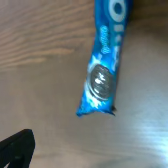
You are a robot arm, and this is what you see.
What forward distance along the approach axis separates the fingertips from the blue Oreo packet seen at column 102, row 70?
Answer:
Approximately 9.9 centimeters
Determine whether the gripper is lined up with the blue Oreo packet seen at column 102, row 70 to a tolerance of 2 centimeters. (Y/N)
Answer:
Y
